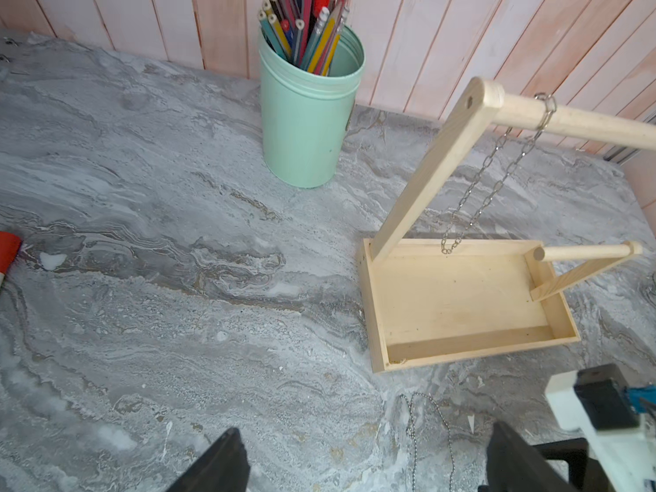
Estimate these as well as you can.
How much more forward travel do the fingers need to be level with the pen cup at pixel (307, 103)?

approx. 27.7 centimeters

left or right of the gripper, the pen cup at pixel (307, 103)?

left

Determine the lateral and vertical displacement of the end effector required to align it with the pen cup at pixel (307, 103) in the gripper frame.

left 5.9 centimeters; up 9.4 centimeters

